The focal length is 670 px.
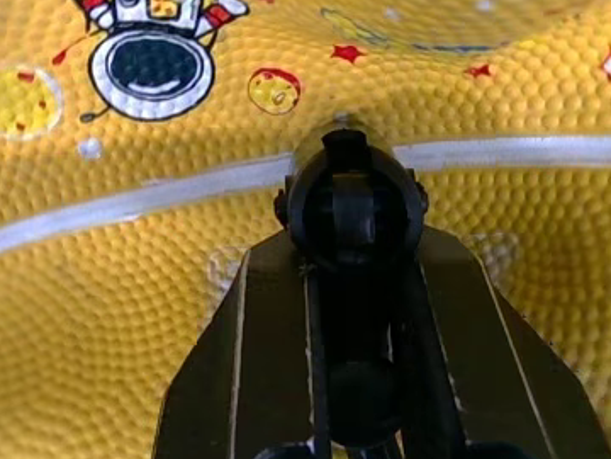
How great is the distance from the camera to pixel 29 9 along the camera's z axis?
8.5cm

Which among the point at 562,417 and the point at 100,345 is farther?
the point at 100,345

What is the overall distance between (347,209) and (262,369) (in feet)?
0.08

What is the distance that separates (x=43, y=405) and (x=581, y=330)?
80 mm

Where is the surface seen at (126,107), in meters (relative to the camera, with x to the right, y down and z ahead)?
(-0.026, -0.018, 0.097)

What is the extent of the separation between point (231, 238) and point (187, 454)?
4.8 centimetres

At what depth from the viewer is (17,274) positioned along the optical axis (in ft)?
0.35

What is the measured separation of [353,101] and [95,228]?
45 millimetres

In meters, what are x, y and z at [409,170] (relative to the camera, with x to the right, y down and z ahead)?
(0.013, -0.007, 0.085)

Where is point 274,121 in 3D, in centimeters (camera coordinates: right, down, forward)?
(-0.5, -1.6, 10.0)

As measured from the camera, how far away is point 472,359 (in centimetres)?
6.8

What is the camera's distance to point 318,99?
0.10 metres

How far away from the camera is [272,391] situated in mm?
65

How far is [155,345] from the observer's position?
0.11 metres

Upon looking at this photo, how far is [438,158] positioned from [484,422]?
4.7 cm

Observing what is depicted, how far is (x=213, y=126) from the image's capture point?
101 mm

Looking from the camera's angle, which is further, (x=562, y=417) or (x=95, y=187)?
(x=95, y=187)

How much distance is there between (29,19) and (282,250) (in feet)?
0.15

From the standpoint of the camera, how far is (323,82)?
9.7cm

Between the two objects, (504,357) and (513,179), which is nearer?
(504,357)

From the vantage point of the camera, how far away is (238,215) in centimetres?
10.5
